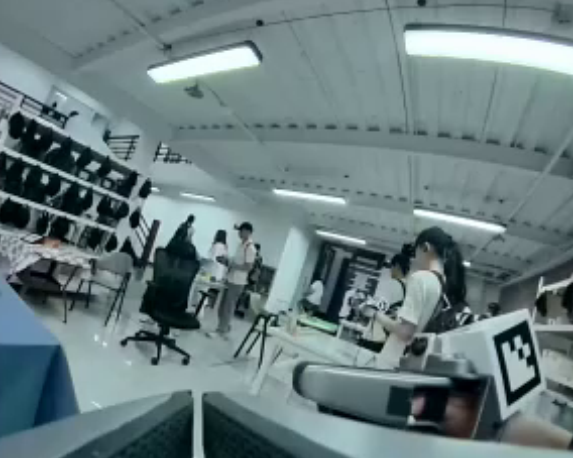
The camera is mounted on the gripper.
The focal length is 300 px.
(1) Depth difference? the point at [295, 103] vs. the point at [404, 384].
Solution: approximately 3.07 meters
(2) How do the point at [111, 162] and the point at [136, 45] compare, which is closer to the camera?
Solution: the point at [136, 45]
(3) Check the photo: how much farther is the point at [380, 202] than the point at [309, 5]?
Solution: approximately 3.29 meters
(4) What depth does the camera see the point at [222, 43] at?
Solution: approximately 2.47 meters
